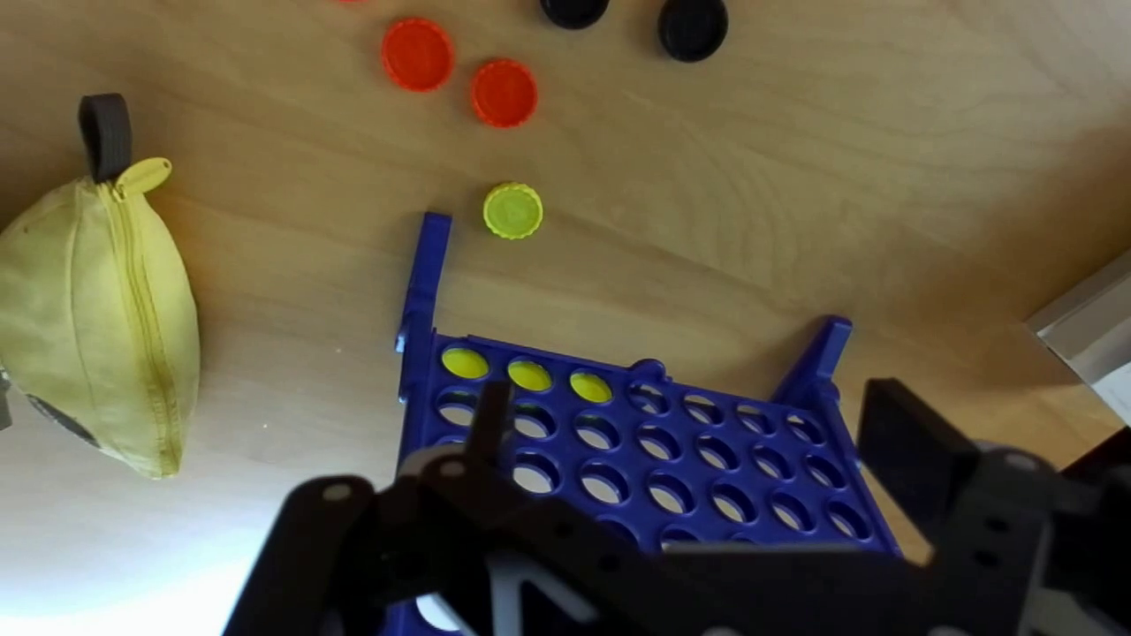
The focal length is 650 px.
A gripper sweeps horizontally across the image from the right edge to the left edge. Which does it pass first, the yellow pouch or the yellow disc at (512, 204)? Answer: the yellow disc
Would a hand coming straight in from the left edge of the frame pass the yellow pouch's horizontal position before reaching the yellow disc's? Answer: yes
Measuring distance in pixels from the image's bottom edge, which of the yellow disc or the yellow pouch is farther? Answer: the yellow disc
